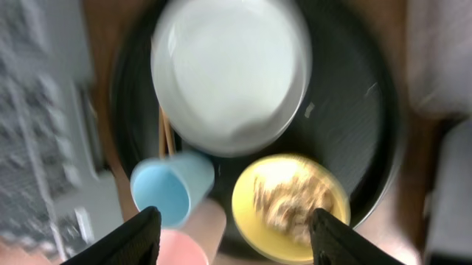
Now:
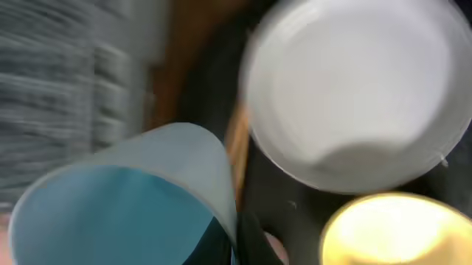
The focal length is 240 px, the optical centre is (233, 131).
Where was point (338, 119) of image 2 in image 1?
[236, 100]
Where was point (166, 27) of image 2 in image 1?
[88, 50]
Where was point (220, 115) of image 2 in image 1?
[151, 117]
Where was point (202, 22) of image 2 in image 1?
[116, 41]
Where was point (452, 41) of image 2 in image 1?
[293, 24]
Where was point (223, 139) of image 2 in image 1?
[158, 136]
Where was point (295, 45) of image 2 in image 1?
[189, 47]
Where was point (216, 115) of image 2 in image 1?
[148, 117]
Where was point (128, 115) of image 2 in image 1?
[75, 134]
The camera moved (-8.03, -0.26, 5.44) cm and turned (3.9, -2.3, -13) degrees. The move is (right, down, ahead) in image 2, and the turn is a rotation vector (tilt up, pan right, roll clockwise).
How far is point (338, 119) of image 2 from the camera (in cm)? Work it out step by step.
Match in image 1: (236, 100)
Lens distortion: small
Without the rotation = (236, 100) rotated by (-3.9, 2.3, 13) degrees = (251, 119)
Disparity in x = 251 - 338 = -87 px
Pixels from centre = 251 - 233 = 18 px
Depth = (focal length * move right - pixels from centre * move ahead) / disparity = (240 * (-8.03) - 18 * 5.44) / (-87) = (-1927.2 - 97.92) / (-87) = -2025.12 / (-87) = 23.3 cm
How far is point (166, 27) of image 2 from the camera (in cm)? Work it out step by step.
Match in image 1: (88, 50)
Lens distortion: small
Without the rotation = (88, 50) rotated by (-3.9, 2.3, 13) degrees = (123, 41)
Disparity in x = 123 - 166 = -43 px
Pixels from centre = 123 - 233 = -110 px
Depth = (focal length * move right - pixels from centre * move ahead) / disparity = (240 * (-8.03) - (-110) * 5.44) / (-43) = (-1927.2 - (-598.4)) / (-43) = -1328.8 / (-43) = 30.9 cm
